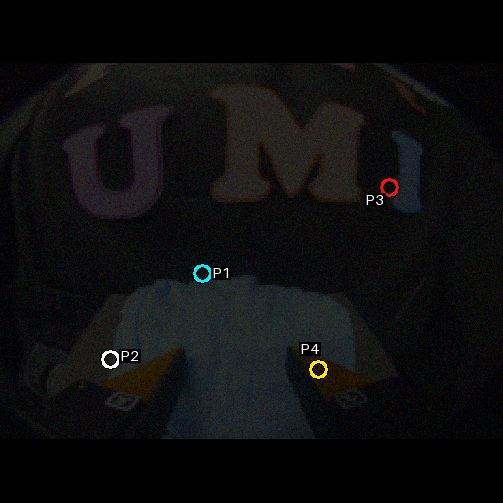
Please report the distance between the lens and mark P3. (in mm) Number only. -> 397
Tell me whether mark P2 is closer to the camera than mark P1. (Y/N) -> Y.
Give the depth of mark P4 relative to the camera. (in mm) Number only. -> 100
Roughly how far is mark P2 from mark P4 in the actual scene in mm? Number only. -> 213
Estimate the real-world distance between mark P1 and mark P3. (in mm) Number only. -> 524
